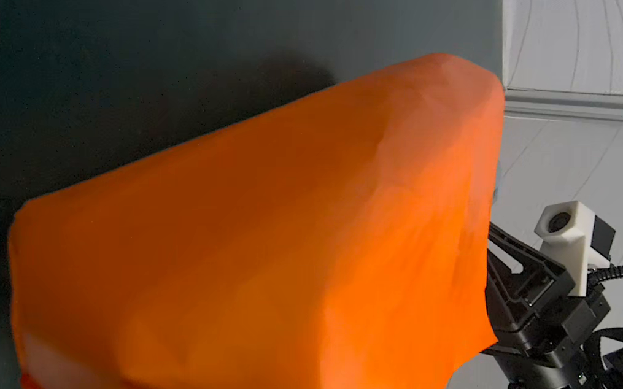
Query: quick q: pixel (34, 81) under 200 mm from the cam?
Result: Yes.
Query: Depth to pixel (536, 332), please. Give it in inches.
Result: 11.9 in.
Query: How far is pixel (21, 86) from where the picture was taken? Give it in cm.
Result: 8.8 cm.
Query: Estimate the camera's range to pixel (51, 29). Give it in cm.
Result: 9.3 cm.
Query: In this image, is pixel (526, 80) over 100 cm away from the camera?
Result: No.
